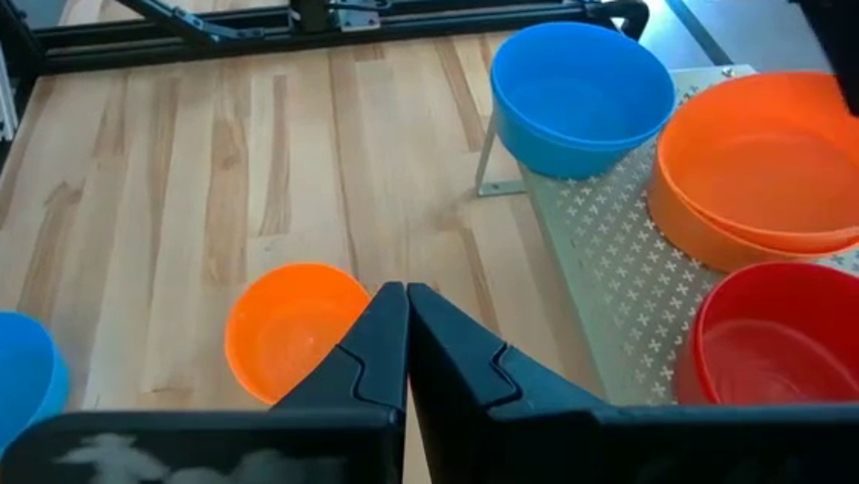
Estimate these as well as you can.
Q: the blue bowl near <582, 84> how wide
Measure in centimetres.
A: roughly 11.3 centimetres
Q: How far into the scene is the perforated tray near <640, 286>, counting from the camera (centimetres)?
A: The camera is 30.5 centimetres from the perforated tray near <640, 286>.
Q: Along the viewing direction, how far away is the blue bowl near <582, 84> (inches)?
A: Approximately 14.8 inches.
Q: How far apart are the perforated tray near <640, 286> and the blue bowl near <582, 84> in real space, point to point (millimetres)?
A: roughly 162 millimetres
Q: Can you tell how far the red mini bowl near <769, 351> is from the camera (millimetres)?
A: Its depth is about 271 millimetres.
